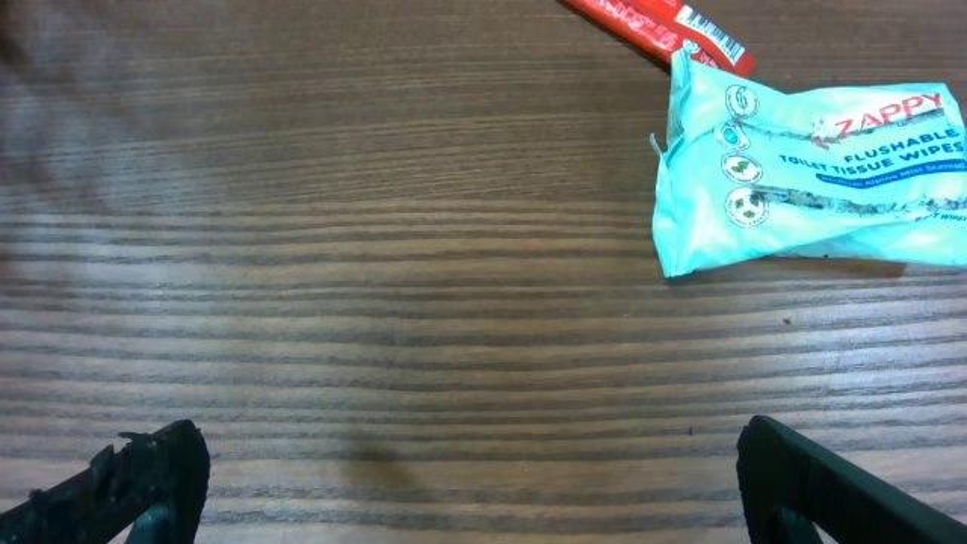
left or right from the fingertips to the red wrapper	Right
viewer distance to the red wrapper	20.5 cm
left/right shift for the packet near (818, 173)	11.8 cm to the right
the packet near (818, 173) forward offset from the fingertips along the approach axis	9.9 cm
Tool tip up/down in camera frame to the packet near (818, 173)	Up
